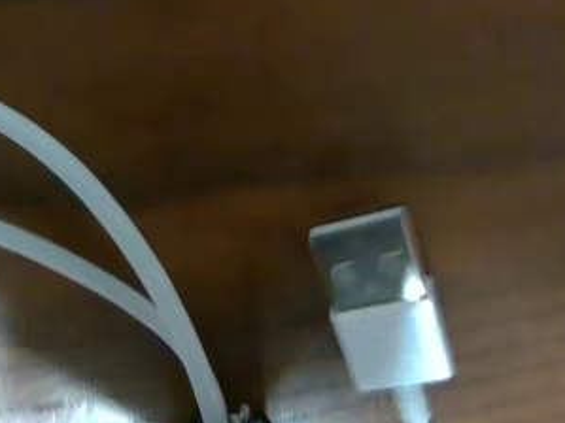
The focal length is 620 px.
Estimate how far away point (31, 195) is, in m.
0.08
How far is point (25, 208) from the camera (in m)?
0.08
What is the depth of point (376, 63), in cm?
7.5
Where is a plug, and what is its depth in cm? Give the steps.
Position in the image: (384, 314)
Opposite edges: (330, 317), (432, 289)
Span in the image = sqrt((432 - 330)^2 + (317 - 289)^2) = 106 px
True span: about 1.5 cm
Depth = focal length * true span / span in the image = 620 * 1.5 / 106 = 8.8 cm
